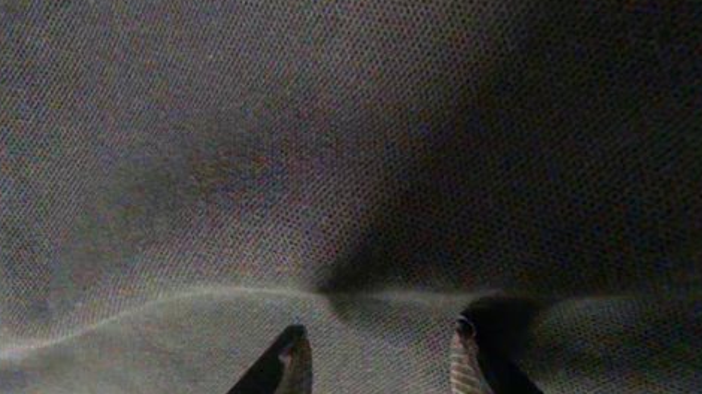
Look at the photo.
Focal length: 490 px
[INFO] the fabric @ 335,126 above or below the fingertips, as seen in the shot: above
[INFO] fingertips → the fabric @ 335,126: 2 inches
